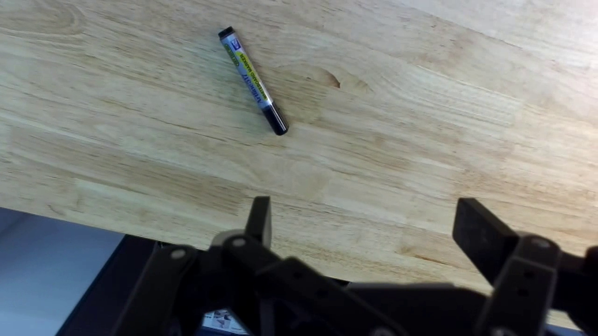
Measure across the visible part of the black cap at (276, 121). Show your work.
Real size: about 3.7 cm
Edge pixels: (268, 106), (284, 133)
Size in the image = sqrt((284 - 268)^2 + (133 - 106)^2) = 31 px
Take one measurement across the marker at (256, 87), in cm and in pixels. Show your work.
Real size: about 12.8 cm
Edge pixels: (223, 29), (283, 134)
Size in the image = sqrt((283 - 223)^2 + (134 - 29)^2) = 121 px
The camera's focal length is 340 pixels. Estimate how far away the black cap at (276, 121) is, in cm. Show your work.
Depth = focal length * real size / size in the image = 340 * 3.7 / 31 = 40.6 cm
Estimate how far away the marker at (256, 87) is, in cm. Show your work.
Depth = focal length * real size / size in the image = 340 * 12.8 / 121 = 36.0 cm
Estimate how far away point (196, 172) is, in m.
0.435
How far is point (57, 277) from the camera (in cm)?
97.0
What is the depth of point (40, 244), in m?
1.027
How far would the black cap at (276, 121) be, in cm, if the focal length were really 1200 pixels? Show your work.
Depth = focal length * real size / size in the image = 1200 * 3.7 / 31 = 143.2 cm
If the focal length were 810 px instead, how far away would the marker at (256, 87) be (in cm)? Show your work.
Depth = focal length * real size / size in the image = 810 * 12.8 / 121 = 85.7 cm
